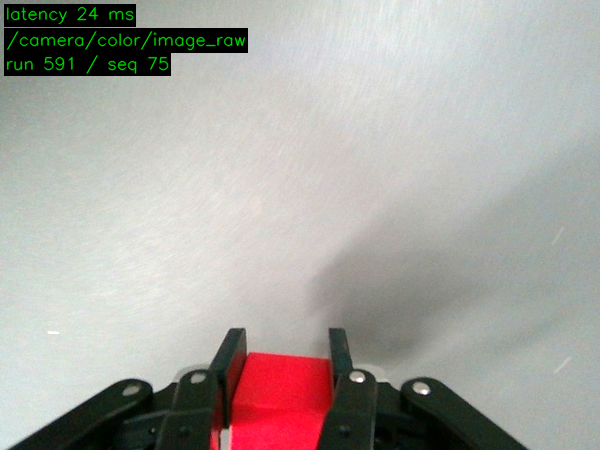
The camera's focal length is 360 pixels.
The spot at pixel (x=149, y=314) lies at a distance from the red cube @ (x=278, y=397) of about 117 mm.
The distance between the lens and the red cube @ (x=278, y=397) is 123 mm.
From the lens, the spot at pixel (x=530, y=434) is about 189 mm away.
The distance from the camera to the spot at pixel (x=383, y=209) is 186 mm.
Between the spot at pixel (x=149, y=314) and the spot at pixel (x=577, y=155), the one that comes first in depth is the spot at pixel (x=577, y=155).
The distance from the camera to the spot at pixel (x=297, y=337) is 199 mm.
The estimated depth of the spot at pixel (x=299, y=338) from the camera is 199 mm.
